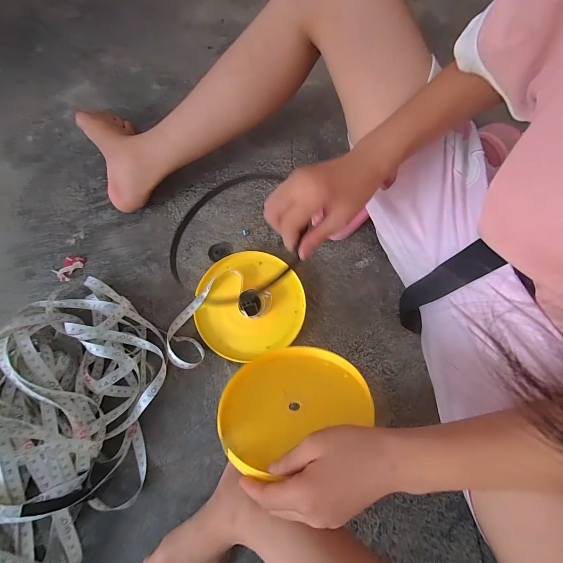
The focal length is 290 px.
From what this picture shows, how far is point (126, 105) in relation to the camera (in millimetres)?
494

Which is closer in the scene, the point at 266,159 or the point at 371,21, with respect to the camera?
the point at 371,21

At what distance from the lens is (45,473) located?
30.7 cm

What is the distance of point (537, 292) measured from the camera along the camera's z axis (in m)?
0.231

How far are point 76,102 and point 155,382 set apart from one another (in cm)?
48.3

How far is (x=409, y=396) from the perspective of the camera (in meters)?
0.386

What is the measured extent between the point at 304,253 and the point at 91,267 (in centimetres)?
33.9

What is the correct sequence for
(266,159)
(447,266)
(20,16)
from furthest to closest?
1. (20,16)
2. (266,159)
3. (447,266)

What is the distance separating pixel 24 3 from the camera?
1.765 feet

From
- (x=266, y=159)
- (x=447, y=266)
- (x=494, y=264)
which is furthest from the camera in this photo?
(x=266, y=159)

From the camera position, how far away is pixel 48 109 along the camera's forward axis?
488mm

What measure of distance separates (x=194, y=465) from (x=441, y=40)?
78.7 cm

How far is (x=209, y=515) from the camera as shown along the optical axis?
0.994 feet

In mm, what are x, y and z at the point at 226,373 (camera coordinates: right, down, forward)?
(-73, 122, 389)

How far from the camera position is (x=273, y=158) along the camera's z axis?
1.563 ft

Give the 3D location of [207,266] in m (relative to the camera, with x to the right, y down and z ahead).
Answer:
(-0.108, -0.021, 0.428)

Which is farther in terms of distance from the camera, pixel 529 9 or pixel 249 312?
pixel 249 312

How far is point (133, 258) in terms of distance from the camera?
0.430m

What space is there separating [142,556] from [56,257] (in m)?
0.391

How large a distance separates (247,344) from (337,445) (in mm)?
206

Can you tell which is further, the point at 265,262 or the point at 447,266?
the point at 265,262

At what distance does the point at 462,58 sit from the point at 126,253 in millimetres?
441

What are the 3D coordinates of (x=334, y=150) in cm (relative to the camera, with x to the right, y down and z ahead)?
(8.6, -21.4, 48.1)
